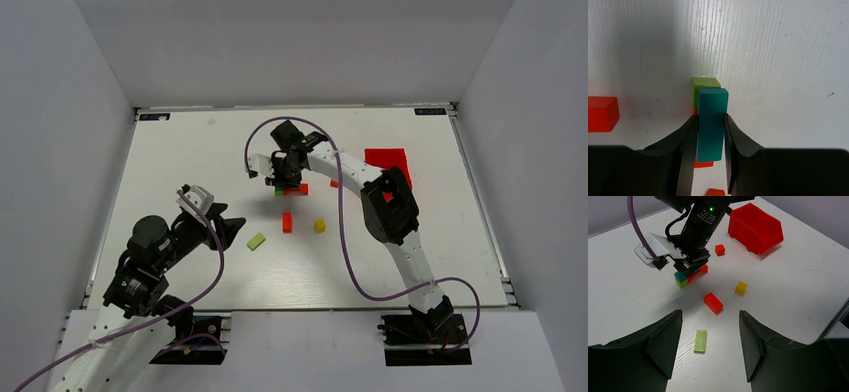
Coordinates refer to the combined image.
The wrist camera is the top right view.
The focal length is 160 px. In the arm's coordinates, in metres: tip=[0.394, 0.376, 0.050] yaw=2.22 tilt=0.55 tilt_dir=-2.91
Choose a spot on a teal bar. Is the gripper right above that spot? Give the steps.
Teal bar: at (711, 122)
Going straight down, the gripper lands at: (711, 118)
Error right in the image: about -0.001 m
Error up in the image: about -0.002 m
Image right, in the arm's axes = (cos(yaw), sin(yaw)) = (cos(2.22), sin(2.22)) = (-0.605, 0.797)
Image up, in the arm's axes = (-sin(yaw), cos(yaw)) = (-0.797, -0.605)
Move = error right * image right + error up * image up = -0.001 * (-0.605, 0.797) + (-0.002) * (-0.797, -0.605) = (0.002, 0.000) m
Goal = tip + move = (0.394, 0.376) + (0.002, 0.000) = (0.396, 0.376) m
Length of the move = sqrt(0.002^2 + 0.000^2) = 0.002 m
Lined up (within 0.02 m)? 0.002 < 0.02, so yes
